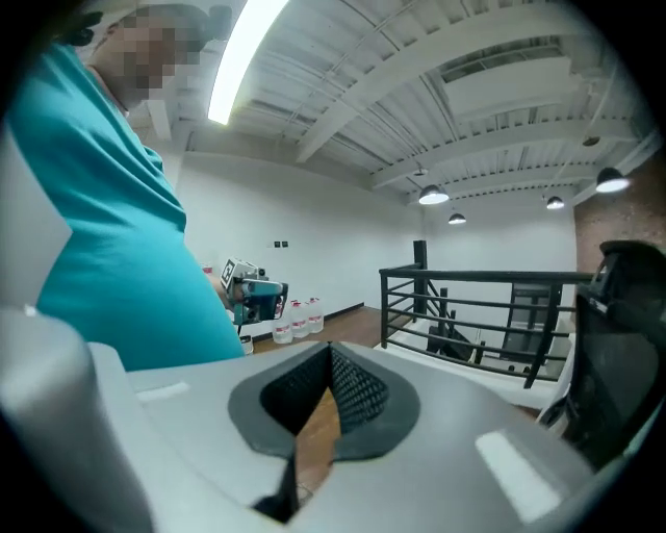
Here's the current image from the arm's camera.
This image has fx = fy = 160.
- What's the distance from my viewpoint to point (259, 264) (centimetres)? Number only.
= 202.2
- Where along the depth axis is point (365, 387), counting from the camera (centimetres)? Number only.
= 6.8
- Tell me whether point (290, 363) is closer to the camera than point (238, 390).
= no
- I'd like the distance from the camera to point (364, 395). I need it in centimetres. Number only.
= 6.7
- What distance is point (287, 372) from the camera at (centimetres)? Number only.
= 6.7
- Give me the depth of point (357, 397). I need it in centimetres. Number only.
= 7.1
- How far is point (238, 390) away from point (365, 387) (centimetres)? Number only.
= 6.0
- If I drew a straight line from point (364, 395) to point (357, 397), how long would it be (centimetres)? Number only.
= 0.8
